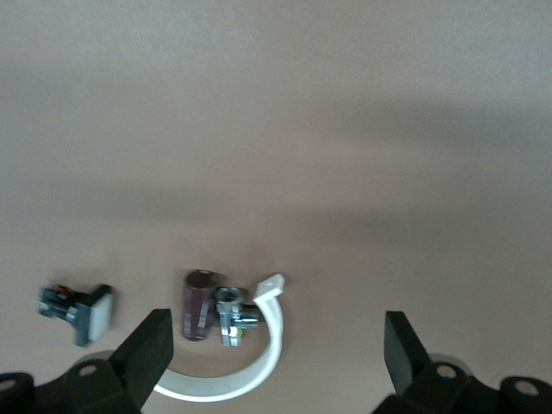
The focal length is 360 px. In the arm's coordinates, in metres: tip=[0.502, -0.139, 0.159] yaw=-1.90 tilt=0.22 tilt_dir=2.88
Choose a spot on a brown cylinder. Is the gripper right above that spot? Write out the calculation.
Brown cylinder: at (198, 305)
Spot straight below the gripper: (285, 209)
Error right in the picture ≈ -0.081 m
Error up in the picture ≈ -0.083 m
Picture right, in the arm's axes = (cos(yaw), sin(yaw)) = (cos(-1.90), sin(-1.90)) = (-0.323, -0.946)
Picture up, in the arm's axes = (-sin(yaw), cos(yaw)) = (0.946, -0.323)
Move = error right × picture right + error up × picture up = -0.081 × (-0.323, -0.946) + (-0.083) × (0.946, -0.323) = (-0.052, 0.103) m
Goal = tip + move = (0.502, -0.139) + (-0.052, 0.103) = (0.450, -0.036) m
Length of the move = √((-0.052)² + 0.103²) = 0.115 m
Lined up (within 0.02 m)? 0.115 ≥ 0.02, so no
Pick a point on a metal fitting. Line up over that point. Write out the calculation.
Metal fitting: at (233, 316)
Spot straight below the gripper: (285, 209)
Error right in the picture ≈ -0.053 m
Error up in the picture ≈ -0.103 m
Picture right, in the arm's axes = (cos(yaw), sin(yaw)) = (cos(-1.90), sin(-1.90)) = (-0.323, -0.946)
Picture up, in the arm's axes = (-sin(yaw), cos(yaw)) = (0.946, -0.323)
Move = error right × picture right + error up × picture up = -0.053 × (-0.323, -0.946) + (-0.103) × (0.946, -0.323) = (-0.080, 0.083) m
Goal = tip + move = (0.502, -0.139) + (-0.080, 0.083) = (0.422, -0.056) m
Length of the move = √((-0.080)² + 0.083²) = 0.115 m
Lined up before moving (within 0.02 m)? 0.115 ≥ 0.02, so no
